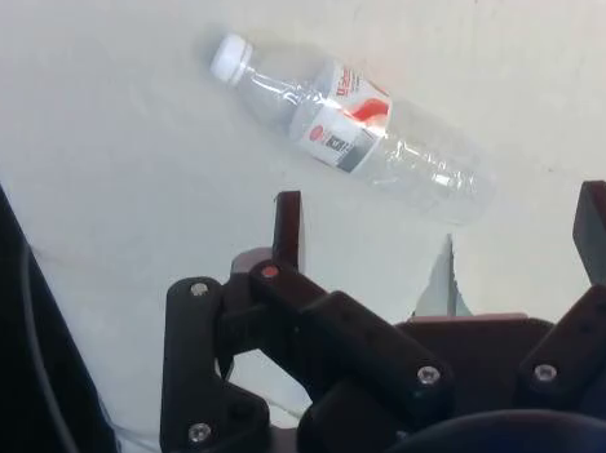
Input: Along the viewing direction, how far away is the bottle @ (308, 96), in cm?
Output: Maybe 54.6 centimetres.
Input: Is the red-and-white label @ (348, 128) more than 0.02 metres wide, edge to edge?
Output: Yes.
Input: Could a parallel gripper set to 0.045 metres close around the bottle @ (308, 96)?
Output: No.
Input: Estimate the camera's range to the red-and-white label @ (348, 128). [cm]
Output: Depth: 54.6 centimetres.
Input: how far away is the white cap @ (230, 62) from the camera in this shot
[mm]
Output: About 576 millimetres.
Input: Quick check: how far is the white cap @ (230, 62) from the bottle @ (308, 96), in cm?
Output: 7.3 centimetres
